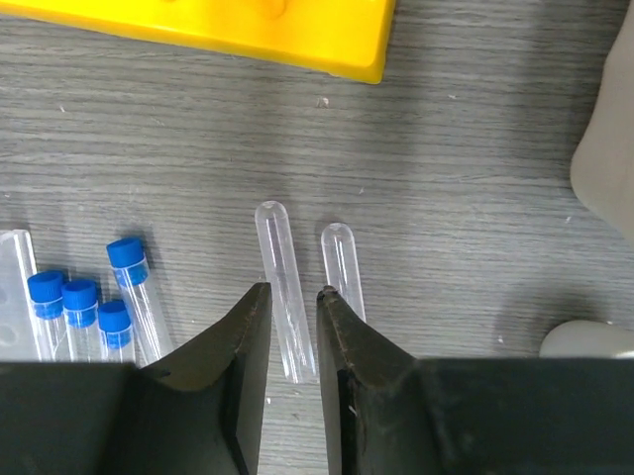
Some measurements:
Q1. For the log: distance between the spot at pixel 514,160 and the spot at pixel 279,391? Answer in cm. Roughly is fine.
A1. 14 cm

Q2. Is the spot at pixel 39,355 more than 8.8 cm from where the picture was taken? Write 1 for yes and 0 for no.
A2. 1

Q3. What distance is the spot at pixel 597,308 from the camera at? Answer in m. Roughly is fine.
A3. 0.18 m

